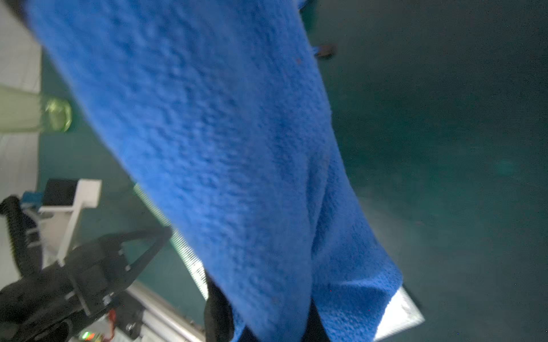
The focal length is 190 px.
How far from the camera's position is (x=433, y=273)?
0.628 feet

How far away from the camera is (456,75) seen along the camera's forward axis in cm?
17.4

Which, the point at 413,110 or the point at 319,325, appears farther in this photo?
the point at 413,110

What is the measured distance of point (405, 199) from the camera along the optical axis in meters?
0.195

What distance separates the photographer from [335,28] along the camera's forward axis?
20.5 centimetres

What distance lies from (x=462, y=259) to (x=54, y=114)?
63.3 cm

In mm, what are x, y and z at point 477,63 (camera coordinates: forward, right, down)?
(168, 178, -87)

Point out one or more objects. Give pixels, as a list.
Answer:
- blue cloth (222,148)

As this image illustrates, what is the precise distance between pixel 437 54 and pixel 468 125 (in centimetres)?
6.7

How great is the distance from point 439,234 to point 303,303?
0.630ft

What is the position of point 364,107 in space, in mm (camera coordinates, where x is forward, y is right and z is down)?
(201, 93, -60)

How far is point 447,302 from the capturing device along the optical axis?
0.189 m

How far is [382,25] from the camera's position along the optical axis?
0.190 m

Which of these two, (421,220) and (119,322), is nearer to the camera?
(421,220)

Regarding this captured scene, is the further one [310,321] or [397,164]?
[397,164]

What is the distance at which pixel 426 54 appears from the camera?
0.180 meters

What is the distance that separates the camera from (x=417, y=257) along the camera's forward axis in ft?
0.641

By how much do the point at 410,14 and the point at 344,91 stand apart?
0.084 metres
